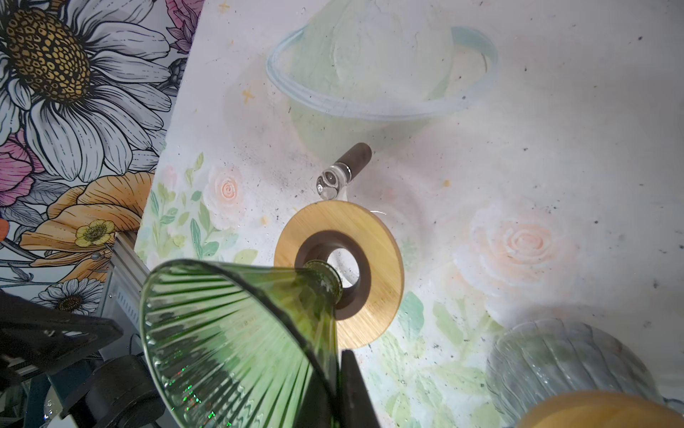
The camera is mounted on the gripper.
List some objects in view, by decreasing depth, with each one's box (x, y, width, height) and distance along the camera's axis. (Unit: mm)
clear ribbed glass: [487, 319, 176, 107], 185 mm
round wooden dripper stand: [274, 200, 130, 149], 161 mm

